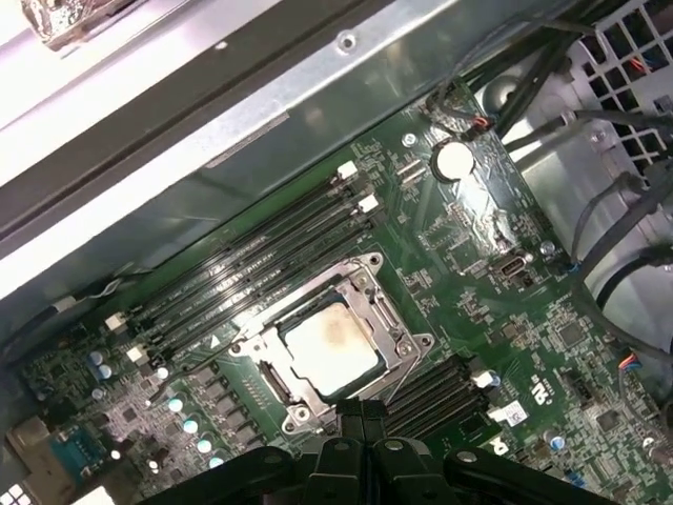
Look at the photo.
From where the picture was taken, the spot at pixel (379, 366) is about ten inches away.
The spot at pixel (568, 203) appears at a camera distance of ten inches.
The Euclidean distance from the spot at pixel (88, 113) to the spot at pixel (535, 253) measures eleven inches.
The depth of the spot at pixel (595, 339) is ten inches.
